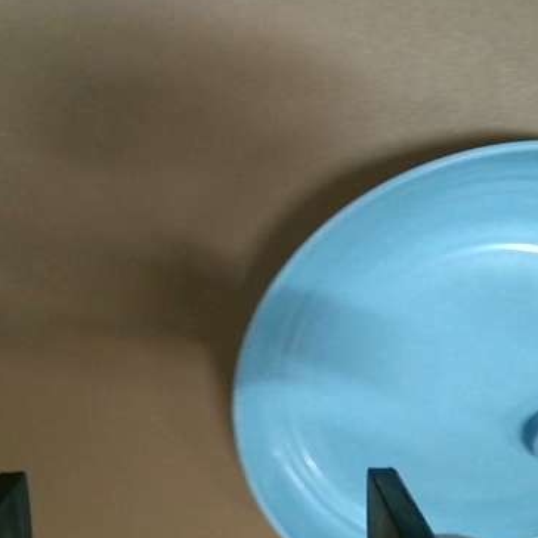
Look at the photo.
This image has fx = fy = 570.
Query: How should I move, left or right, to get my gripper in line with the bright blue round plate located at (411,353)?
Result: right
Query: Give the along-axis distance from the fingertip plane to the bright blue round plate located at (411,353). Give it in cm. Round it.
Result: 6
Query: Along the gripper frame's vertical axis, how far is the bright blue round plate located at (411,353) from where the gripper points, in cm? Round it. Count up as positive.
Result: 2
